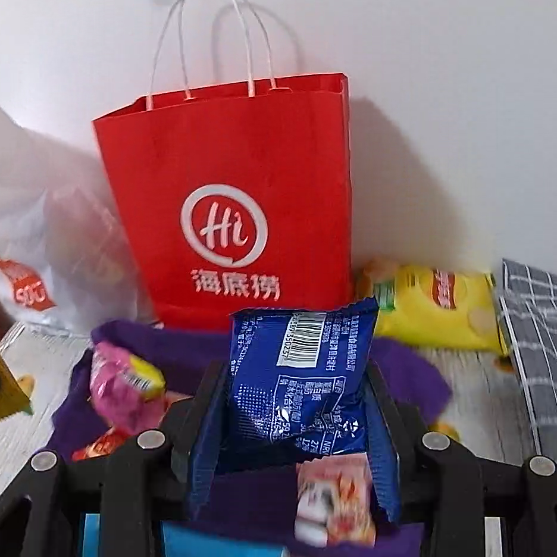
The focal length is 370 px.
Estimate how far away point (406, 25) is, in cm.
28.3
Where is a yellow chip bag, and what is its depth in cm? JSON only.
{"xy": [426, 306], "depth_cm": 38.0}
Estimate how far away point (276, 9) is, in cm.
28.9
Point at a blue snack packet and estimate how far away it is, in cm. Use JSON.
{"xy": [297, 366], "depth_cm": 10.7}
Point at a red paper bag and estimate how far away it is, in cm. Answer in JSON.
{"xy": [231, 188], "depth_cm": 29.8}
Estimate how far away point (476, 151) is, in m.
0.353
